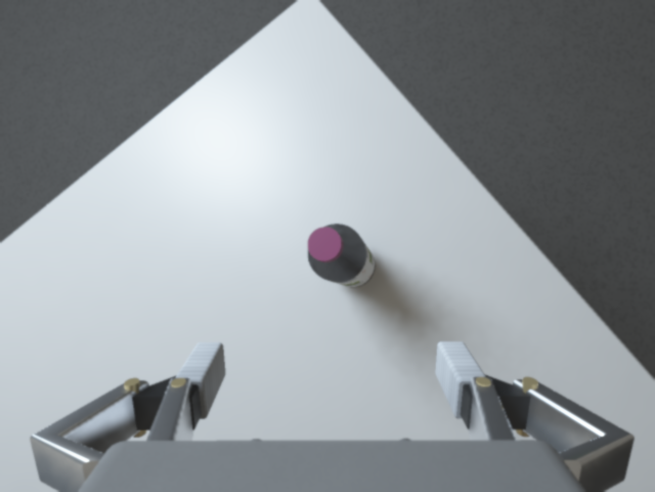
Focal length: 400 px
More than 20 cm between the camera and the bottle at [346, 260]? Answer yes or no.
yes
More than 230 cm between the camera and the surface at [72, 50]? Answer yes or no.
no
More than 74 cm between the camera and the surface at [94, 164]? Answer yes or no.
yes
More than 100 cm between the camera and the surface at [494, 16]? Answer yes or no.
yes
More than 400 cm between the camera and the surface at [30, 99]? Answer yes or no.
no
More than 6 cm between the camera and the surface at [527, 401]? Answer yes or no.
yes
